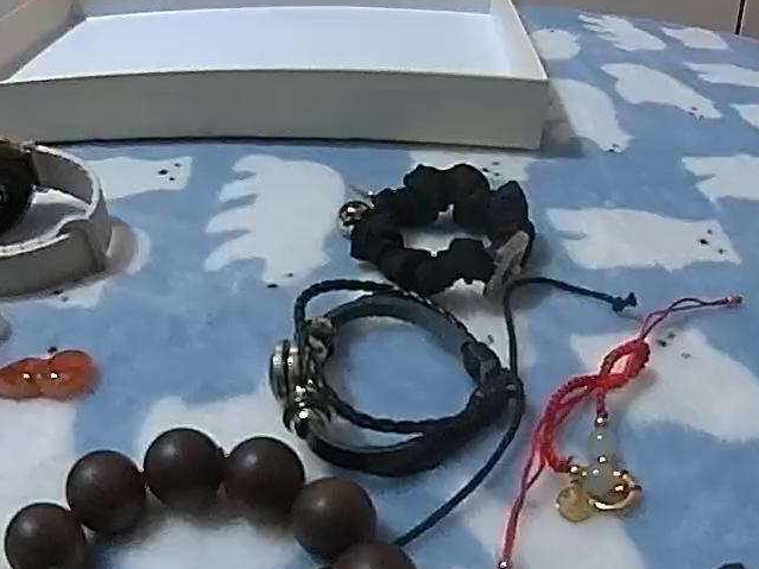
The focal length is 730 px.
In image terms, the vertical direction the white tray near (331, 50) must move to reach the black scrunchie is down.
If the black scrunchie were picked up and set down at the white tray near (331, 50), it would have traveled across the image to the left.
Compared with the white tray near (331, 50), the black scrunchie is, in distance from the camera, closer.
